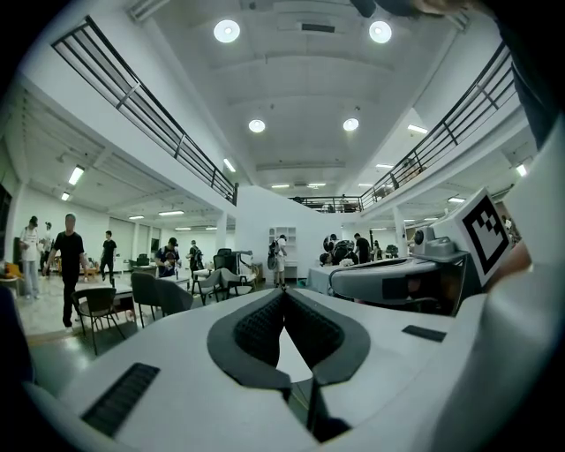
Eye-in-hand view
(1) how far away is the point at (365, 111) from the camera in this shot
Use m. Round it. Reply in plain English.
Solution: The point at (365, 111) has a depth from the camera of 3.76 meters.
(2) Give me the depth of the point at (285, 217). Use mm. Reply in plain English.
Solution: The estimated depth of the point at (285, 217) from the camera is 5016 millimeters.
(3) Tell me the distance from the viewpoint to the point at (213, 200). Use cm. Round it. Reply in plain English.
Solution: From where the picture was taken, the point at (213, 200) is about 369 centimeters away.
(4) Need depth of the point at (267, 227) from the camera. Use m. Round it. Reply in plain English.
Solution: Along the camera's viewing axis, the point at (267, 227) is 4.97 meters out.
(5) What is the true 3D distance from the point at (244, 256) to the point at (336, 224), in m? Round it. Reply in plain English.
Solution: Measured point to point, the point at (244, 256) and the point at (336, 224) are 3.69 meters apart.
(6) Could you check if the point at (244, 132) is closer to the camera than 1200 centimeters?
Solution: Yes.
